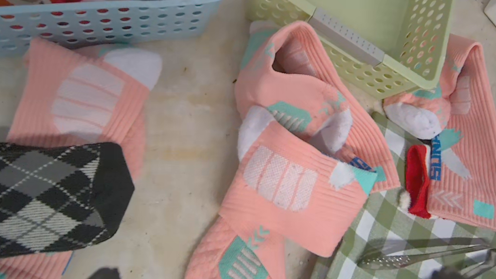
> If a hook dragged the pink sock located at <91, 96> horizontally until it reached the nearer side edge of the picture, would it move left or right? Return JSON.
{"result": "left"}
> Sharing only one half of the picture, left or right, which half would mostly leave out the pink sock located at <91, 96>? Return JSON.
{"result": "right"}
